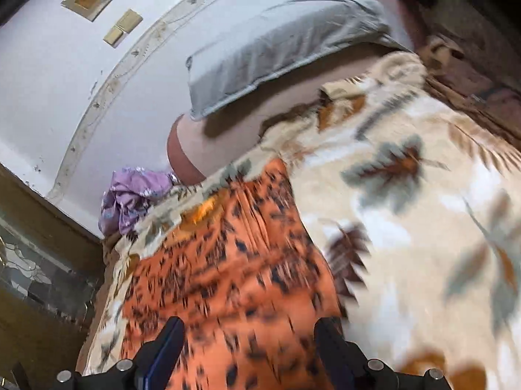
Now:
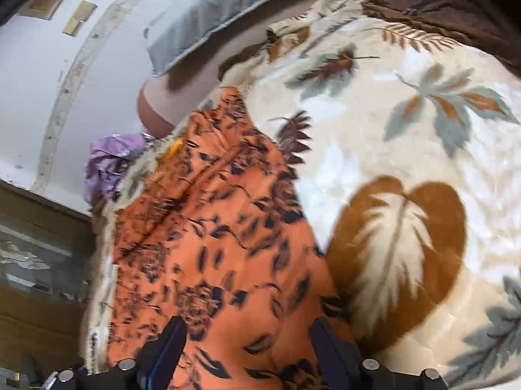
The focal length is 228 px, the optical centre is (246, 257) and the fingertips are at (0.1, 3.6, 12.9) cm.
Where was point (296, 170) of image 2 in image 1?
[347, 311]
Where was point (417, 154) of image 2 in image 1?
[468, 326]
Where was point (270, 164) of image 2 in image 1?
[320, 296]
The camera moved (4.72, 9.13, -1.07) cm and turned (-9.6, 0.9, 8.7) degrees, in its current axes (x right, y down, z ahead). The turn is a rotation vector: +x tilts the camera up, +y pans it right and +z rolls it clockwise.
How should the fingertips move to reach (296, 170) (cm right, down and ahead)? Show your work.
Same point in image 1: (347, 311)
Lens distortion: too large to triangulate
Depth by eye ≈ 21.8 cm
Right of the camera ≈ 5.2 cm
Down from the camera ≈ -9.0 cm
From the fingertips = (right, down, depth) - fingertips = (5.2, -9.0, 21.8) - (0.1, 3.6, 12.9) = (5.1, -12.6, 8.9) cm
Would closing now pinch that exact spot? no
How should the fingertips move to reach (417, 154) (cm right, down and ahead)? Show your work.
Same point in image 1: (468, 326)
Lens distortion: too large to triangulate
Depth by eye ≈ 12.7 cm
Right of the camera ≈ 13.6 cm
Down from the camera ≈ -8.1 cm
From the fingertips = (right, down, depth) - fingertips = (13.6, -8.1, 12.7) - (0.1, 3.6, 12.9) = (13.5, -11.7, -0.2) cm
Would closing now pinch that exact spot? no
